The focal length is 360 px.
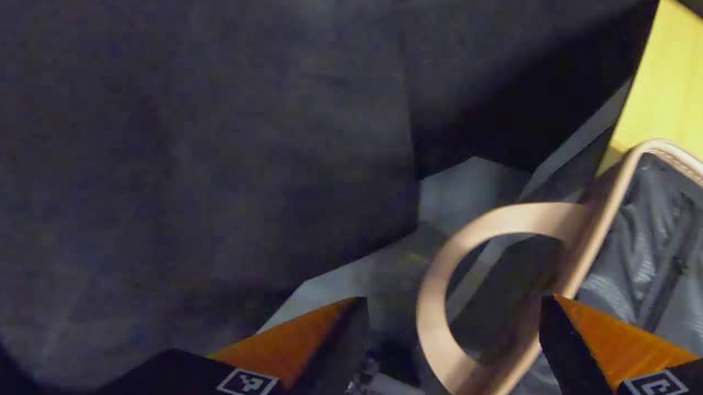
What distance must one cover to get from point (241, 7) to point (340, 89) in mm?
189

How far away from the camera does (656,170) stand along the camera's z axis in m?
0.175

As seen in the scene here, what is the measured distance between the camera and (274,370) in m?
0.094

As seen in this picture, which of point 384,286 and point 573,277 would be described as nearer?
point 573,277

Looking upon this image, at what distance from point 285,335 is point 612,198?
0.186 metres

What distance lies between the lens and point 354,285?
3.132 ft

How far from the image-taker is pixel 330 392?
10.0cm

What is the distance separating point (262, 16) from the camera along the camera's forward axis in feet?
1.078

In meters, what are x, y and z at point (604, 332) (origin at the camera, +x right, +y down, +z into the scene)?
(0.079, 0.057, 0.092)

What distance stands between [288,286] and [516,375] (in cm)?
78.9

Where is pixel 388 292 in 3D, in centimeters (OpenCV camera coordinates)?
(8.5, 29.1, 94.2)

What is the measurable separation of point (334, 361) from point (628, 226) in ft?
0.620

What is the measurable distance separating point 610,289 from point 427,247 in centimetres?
80.0

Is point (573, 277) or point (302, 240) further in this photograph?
point (302, 240)

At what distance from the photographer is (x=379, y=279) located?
0.953m

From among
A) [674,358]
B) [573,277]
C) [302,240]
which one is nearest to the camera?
[674,358]

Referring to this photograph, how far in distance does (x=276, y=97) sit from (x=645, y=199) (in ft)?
1.332

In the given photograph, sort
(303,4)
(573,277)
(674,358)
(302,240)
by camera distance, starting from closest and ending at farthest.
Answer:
(674,358) → (573,277) → (303,4) → (302,240)

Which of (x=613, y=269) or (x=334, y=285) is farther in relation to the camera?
(x=334, y=285)

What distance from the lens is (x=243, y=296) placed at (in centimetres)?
83.8

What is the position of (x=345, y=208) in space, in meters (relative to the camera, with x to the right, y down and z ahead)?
(-0.012, 0.023, 0.676)

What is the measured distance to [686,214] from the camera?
168 mm

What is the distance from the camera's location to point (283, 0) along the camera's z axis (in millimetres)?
322
